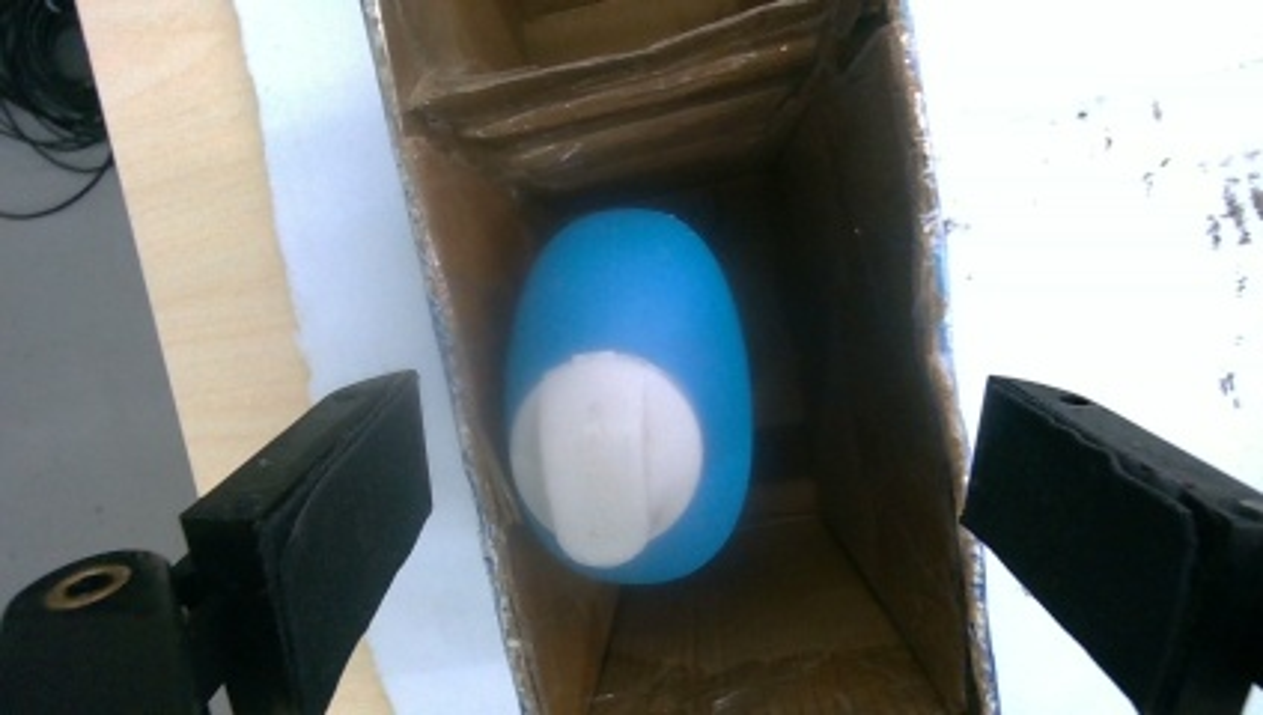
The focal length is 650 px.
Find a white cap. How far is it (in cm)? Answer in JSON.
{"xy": [606, 430], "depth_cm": 10.4}
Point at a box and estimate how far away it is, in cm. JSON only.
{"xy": [826, 621], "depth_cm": 19.4}
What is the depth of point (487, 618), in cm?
32.1
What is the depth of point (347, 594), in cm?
7.5
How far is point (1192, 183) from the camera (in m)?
0.283
